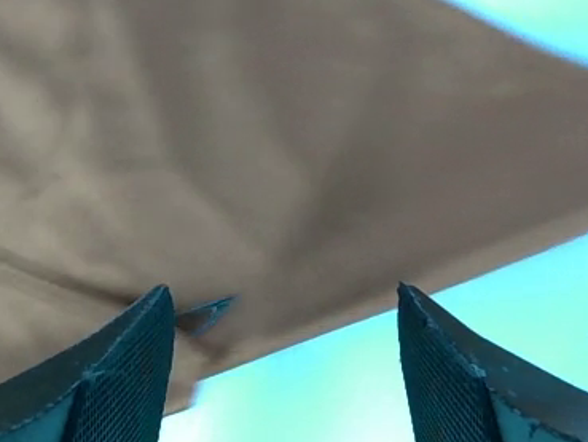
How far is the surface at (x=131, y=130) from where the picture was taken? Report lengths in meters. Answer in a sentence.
The surface at (x=131, y=130) has a depth from the camera of 0.218 meters.

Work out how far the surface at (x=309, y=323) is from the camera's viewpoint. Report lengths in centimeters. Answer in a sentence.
The camera is separated from the surface at (x=309, y=323) by 23.4 centimeters.

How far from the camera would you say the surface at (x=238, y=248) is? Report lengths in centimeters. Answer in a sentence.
The depth of the surface at (x=238, y=248) is 22.7 centimeters.

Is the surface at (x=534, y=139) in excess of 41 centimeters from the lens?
Nope

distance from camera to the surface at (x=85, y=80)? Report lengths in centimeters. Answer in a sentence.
The estimated depth of the surface at (x=85, y=80) from the camera is 21.5 centimeters.

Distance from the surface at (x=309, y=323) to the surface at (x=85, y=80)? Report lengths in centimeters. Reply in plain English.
Straight-line distance, the surface at (x=85, y=80) to the surface at (x=309, y=323): 11.9 centimeters.

